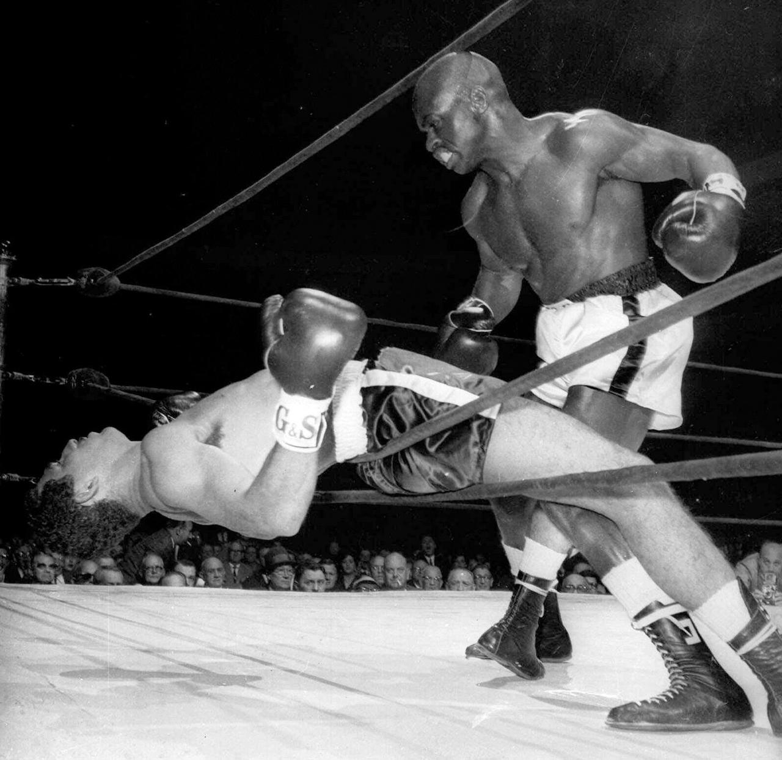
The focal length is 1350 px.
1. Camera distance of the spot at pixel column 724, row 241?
Depth: 9.5 feet.
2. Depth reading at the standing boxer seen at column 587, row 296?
The camera is 11.4 feet from the standing boxer seen at column 587, row 296.
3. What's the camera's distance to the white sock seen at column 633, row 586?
Approximately 10.1 feet.
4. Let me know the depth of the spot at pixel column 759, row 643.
It's 9.3 feet away.
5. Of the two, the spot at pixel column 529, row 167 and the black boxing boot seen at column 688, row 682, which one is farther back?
I'd go with the spot at pixel column 529, row 167.
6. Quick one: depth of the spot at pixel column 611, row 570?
Somewhere near 10.2 feet.
